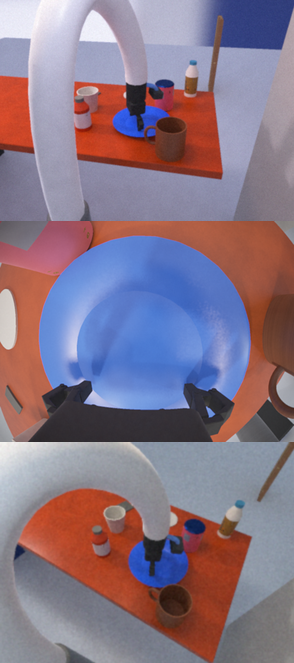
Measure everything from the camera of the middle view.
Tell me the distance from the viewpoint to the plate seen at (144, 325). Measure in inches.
4.2 inches

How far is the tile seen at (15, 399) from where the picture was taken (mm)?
152 millimetres

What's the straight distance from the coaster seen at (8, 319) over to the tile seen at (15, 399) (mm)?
181 millimetres

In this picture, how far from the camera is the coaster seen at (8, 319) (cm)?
12.1 centimetres

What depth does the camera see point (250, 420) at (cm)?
22.3 centimetres

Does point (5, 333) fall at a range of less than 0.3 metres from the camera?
yes

